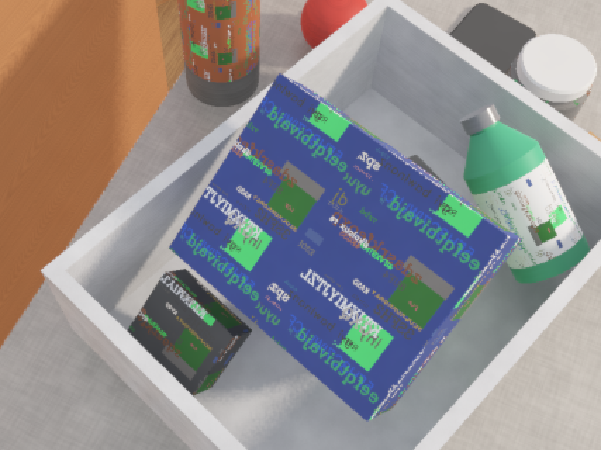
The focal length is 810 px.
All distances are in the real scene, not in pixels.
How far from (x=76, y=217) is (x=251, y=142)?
3.020 feet

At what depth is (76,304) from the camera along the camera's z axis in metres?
0.590

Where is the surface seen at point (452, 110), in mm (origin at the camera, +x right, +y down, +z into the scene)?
(144, -108, 778)

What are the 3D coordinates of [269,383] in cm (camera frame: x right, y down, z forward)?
(-2.7, 13.6, 69.0)

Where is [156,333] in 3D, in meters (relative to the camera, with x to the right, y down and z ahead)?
(-0.119, 0.091, 0.668)

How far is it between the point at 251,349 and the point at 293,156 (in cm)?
19.8

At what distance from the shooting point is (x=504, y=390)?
70.3 centimetres

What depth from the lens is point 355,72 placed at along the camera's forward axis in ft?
2.596

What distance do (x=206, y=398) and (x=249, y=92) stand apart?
0.321 metres

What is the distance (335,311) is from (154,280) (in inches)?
8.81

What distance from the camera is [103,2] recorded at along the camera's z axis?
1.243 meters

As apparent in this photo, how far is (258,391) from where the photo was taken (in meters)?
0.686

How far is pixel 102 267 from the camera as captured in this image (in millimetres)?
647

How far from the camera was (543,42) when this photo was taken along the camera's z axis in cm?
73.0

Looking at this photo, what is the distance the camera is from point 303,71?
0.706 m

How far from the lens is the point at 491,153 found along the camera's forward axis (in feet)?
2.184
